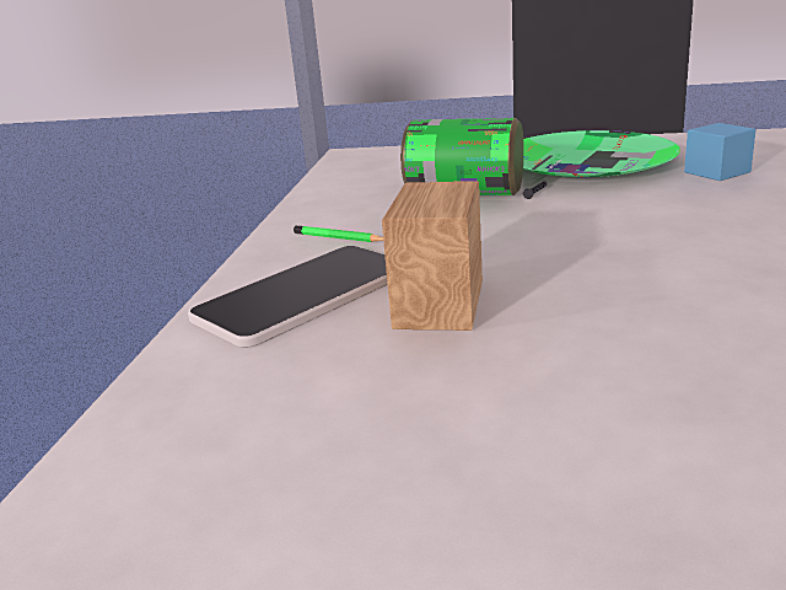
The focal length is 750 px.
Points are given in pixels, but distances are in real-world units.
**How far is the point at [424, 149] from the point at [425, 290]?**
About 0.28 m.

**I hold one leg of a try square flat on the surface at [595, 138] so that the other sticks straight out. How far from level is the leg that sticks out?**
About 69°.

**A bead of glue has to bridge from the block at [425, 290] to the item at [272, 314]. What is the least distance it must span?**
About 0.01 m.

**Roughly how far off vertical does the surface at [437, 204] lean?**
About 90°.

